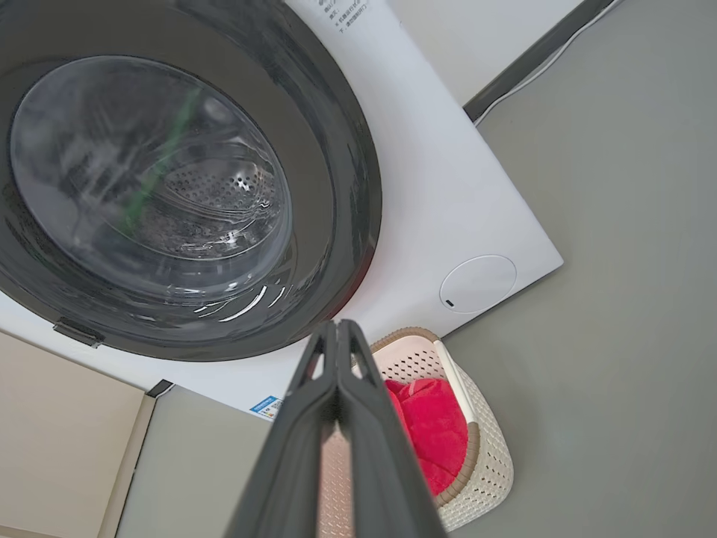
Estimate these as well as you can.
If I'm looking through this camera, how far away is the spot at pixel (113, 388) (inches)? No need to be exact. The depth is 63 inches.
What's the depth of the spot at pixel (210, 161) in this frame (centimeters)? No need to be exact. 44 centimeters from the camera.
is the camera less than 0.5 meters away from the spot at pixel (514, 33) no
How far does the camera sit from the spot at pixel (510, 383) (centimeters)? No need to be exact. 54 centimeters or so.
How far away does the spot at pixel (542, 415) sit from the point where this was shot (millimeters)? Depth: 481 millimeters.
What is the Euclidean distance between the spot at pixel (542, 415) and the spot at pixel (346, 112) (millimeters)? It comes to 437 millimeters.
